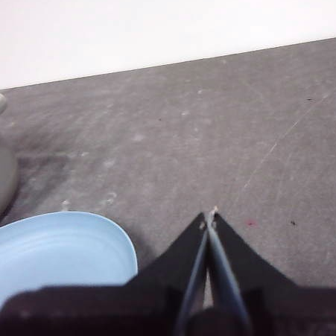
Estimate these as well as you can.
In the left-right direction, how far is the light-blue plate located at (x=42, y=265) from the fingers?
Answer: 14.4 cm left
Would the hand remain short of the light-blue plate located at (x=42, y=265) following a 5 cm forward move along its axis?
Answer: yes
